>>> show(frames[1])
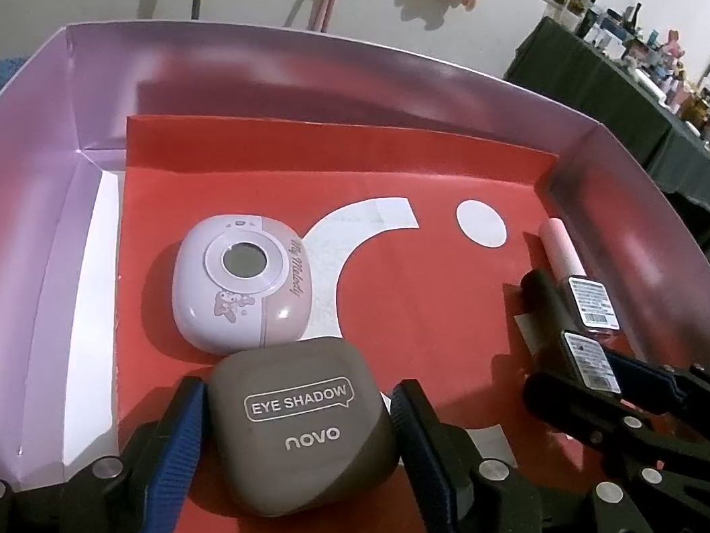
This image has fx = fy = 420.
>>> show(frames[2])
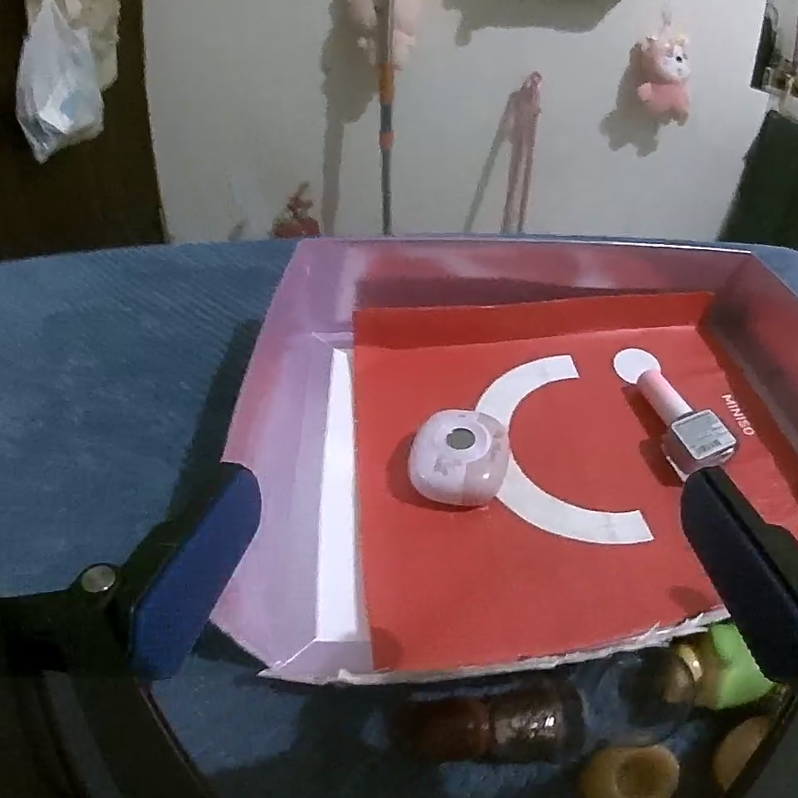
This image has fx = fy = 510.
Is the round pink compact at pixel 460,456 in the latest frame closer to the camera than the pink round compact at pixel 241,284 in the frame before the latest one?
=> No
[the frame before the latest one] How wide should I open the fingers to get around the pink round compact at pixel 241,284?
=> 4.5 centimeters
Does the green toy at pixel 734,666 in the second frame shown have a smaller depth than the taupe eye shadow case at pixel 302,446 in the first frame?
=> No
